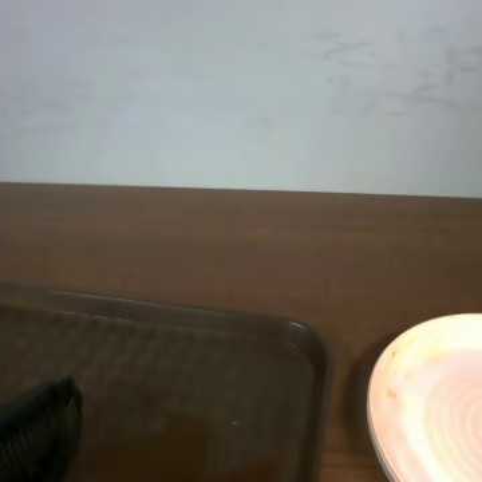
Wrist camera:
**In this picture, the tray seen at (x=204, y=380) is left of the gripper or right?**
left

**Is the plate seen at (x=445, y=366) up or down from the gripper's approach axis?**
down

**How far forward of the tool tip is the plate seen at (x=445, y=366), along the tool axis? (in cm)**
18.5

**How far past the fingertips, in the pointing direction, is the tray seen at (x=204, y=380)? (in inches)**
7.0

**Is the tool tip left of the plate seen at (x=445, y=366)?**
Yes

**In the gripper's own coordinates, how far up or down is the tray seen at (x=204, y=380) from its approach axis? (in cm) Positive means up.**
-15.8

